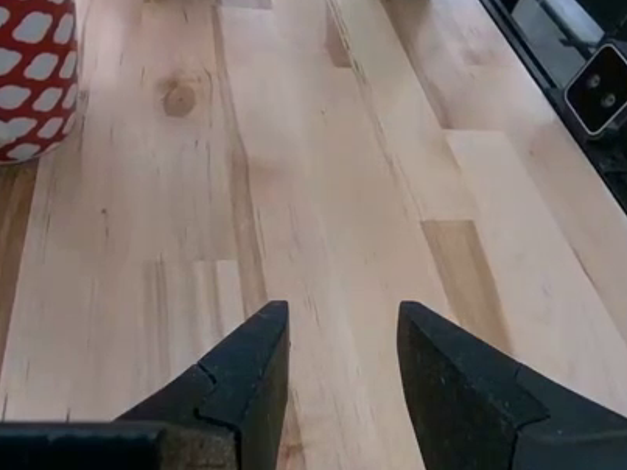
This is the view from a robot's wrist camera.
Q: The spot at pixel (445, 203) farther than the spot at pixel (16, 154) by in inches? No need to be exact.
A: About 2 inches.
Q: The spot at pixel (484, 304) farther than the spot at pixel (246, 433) by in inches? No need to be exact.
A: About 7 inches.
Q: The spot at pixel (58, 176) farther than the spot at pixel (504, 397) by in inches? No need to be exact.
A: About 6 inches.
